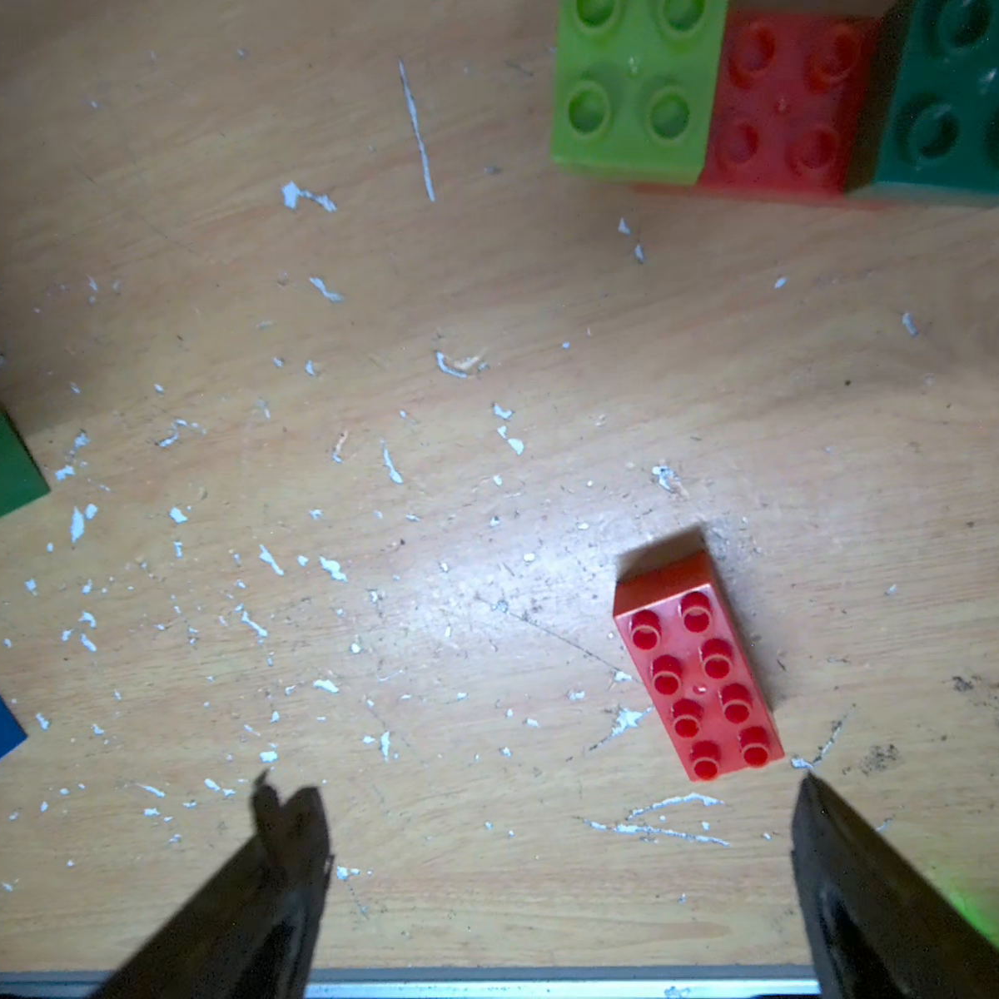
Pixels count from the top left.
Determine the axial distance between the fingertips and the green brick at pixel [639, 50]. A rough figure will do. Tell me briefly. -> 67 millimeters from the fingertips.
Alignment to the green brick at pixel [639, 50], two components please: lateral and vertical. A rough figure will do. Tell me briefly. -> 16 millimeters to the right and 111 millimeters up.
